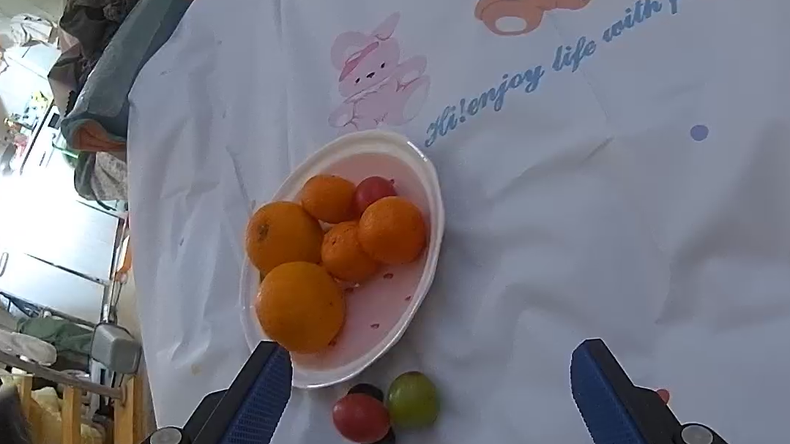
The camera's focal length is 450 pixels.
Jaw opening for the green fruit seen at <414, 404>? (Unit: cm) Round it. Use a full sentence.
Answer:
The real width of the green fruit seen at <414, 404> is roughly 3 centimeters.
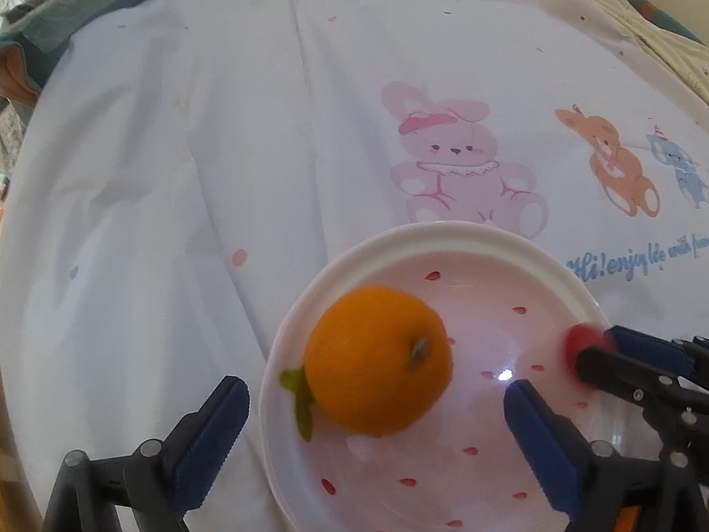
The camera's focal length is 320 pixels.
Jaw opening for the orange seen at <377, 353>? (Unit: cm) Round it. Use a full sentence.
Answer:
The real width of the orange seen at <377, 353> is roughly 6 centimeters.
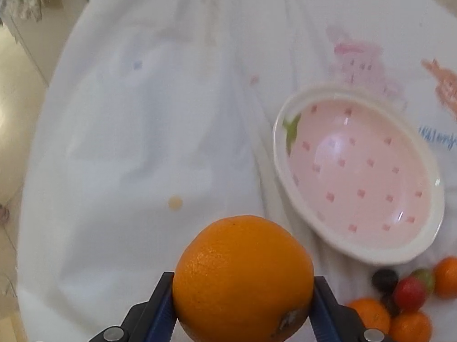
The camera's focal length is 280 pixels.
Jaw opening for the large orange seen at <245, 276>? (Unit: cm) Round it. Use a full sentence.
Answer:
The real width of the large orange seen at <245, 276> is roughly 6 centimeters.
